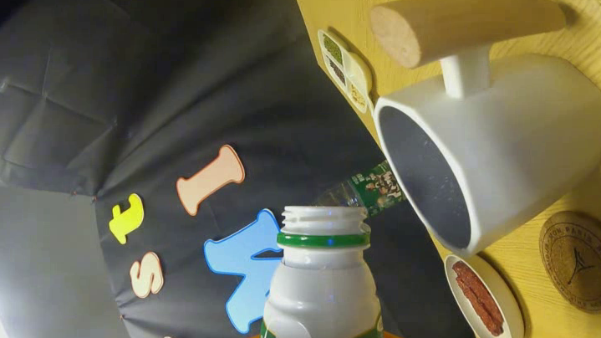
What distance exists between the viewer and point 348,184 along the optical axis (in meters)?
0.356

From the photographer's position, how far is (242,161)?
906 millimetres

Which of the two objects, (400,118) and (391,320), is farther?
(391,320)

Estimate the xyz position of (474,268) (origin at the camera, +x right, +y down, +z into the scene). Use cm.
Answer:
(20.2, 12.2, 25.1)

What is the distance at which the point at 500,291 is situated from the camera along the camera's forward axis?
0.683 ft

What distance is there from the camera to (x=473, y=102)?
0.211ft

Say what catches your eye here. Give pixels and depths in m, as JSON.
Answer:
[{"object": "white cup", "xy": [494, 152], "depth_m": 0.062}]

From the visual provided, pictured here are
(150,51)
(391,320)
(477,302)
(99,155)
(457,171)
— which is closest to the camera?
(457,171)

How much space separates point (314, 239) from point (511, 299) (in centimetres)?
27.3

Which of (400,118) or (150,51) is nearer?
(400,118)

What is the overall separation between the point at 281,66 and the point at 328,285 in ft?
3.230

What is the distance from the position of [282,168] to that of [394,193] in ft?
1.791

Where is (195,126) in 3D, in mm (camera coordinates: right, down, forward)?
(-396, -198, 982)

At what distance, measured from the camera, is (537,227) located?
15.7 cm

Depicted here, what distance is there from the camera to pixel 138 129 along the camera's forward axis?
103.7 cm

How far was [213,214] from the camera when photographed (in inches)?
34.83

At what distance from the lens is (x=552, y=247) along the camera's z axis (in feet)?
0.452

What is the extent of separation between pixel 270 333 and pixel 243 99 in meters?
0.965
